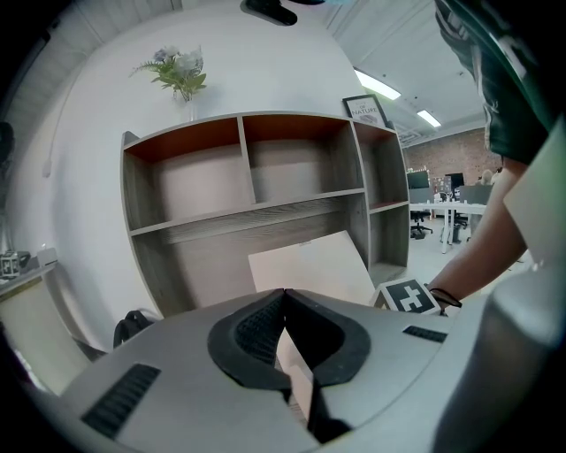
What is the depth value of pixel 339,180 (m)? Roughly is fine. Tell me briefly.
Seen from the camera, pixel 339,180 lies at a depth of 0.46 m.
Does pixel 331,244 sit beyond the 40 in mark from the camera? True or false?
false
